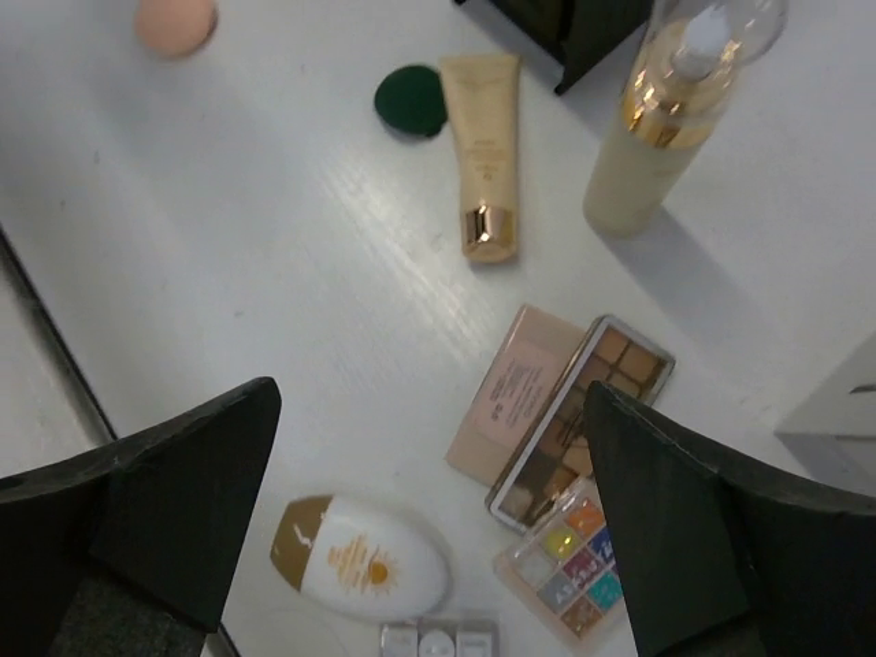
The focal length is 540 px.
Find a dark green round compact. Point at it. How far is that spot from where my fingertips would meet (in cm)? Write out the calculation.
Where the fingertips would meet: pixel (428, 393), depth ~ 14.9 cm
Dark green round compact: pixel (408, 99), depth ~ 35.8 cm
Forward = object depth - fingertip depth = 35.8 - 14.9 = 20.9 cm
Right of the fingertips ~ -2.2 cm
Down from the fingertips ~ -17.0 cm
Distance = sqrt(forward**2 + right**2 + down**2) = sqrt(20.9**2 + (-2.2)**2 + (-17.0)**2) = 27.0 cm
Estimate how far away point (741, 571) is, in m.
0.070
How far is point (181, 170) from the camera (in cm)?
37.2
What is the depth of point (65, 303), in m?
0.364
